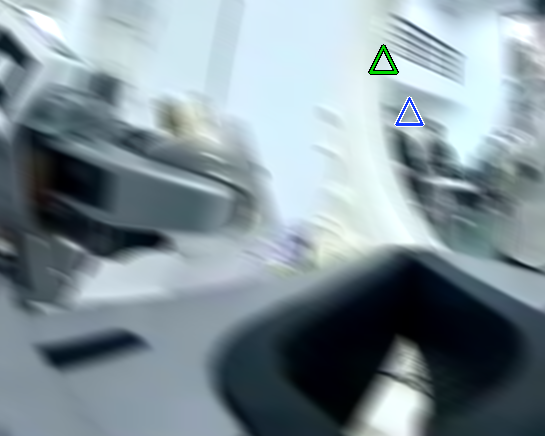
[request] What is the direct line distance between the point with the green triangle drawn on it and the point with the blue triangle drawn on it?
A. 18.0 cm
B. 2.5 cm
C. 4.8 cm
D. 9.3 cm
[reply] D
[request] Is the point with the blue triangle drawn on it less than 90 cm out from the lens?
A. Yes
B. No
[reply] A
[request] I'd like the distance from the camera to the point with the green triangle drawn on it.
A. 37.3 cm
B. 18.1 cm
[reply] A
